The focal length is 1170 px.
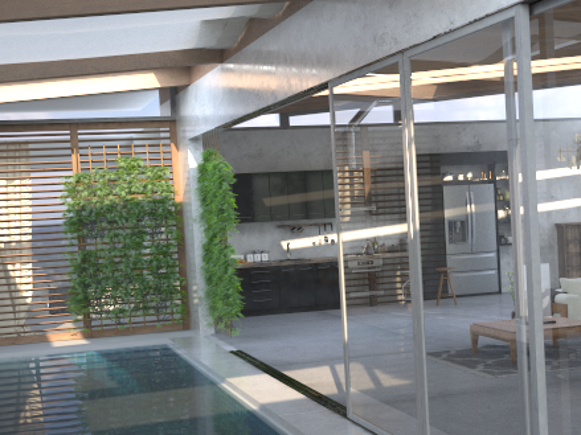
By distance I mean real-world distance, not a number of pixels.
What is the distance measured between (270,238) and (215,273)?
348 cm

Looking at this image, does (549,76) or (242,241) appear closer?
(549,76)

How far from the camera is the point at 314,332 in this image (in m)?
16.0

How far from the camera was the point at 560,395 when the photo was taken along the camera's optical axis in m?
5.90

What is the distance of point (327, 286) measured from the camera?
19176 millimetres

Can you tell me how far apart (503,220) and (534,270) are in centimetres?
44

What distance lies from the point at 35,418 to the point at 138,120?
23.8ft

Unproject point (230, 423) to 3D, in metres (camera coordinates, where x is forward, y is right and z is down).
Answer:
(10.00, -0.50, 1.75)

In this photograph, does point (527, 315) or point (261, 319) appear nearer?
point (527, 315)

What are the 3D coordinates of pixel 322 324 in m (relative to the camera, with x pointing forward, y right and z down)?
(17.02, 0.46, 1.56)

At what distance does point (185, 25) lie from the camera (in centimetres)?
1218

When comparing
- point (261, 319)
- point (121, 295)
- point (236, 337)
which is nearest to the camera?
point (236, 337)

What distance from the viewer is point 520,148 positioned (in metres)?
6.01

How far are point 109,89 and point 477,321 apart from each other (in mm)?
10085

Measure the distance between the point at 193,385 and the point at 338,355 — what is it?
6.43 feet

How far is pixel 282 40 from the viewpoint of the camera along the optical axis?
35.7 ft

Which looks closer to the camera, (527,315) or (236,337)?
(527,315)

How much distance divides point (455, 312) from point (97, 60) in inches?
296

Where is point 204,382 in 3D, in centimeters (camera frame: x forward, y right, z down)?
(1247, -90, 175)

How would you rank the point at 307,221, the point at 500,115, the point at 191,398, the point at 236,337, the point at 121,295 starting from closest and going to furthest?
the point at 500,115 → the point at 191,398 → the point at 236,337 → the point at 121,295 → the point at 307,221

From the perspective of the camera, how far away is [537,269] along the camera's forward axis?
234 inches

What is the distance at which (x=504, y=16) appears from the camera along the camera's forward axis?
20.1 feet

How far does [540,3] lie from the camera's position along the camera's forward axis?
589 centimetres
